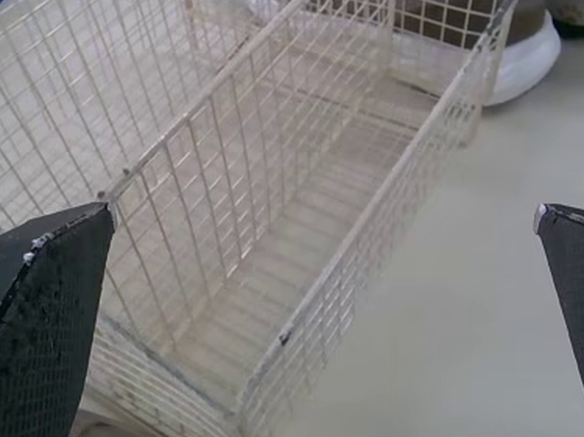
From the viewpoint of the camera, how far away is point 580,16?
1.375 ft

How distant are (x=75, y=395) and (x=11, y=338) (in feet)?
0.071

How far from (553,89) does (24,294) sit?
40.6 centimetres

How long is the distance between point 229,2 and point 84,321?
41.9 centimetres

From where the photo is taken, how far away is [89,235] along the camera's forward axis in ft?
0.292

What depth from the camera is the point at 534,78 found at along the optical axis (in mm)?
383

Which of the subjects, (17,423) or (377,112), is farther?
(377,112)

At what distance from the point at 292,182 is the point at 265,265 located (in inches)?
2.31

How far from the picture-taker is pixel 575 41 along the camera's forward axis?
0.432 metres

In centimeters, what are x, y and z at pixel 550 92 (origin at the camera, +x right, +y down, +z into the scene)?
(17.1, -8.4, 40.4)

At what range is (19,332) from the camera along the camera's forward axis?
6.6 cm

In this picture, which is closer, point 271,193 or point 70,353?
point 70,353

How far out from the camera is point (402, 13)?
1.237ft

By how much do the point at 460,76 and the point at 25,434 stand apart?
261 mm

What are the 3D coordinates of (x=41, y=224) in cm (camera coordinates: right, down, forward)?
(-3.4, 0.1, 8.2)

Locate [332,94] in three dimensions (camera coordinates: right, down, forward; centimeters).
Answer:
(2.7, -8.4, 41.0)

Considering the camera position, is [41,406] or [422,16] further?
[422,16]

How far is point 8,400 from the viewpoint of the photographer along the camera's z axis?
0.064 metres

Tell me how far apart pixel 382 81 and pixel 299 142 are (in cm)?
7.9

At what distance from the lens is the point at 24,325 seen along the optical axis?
0.220 feet

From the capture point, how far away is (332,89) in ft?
1.352
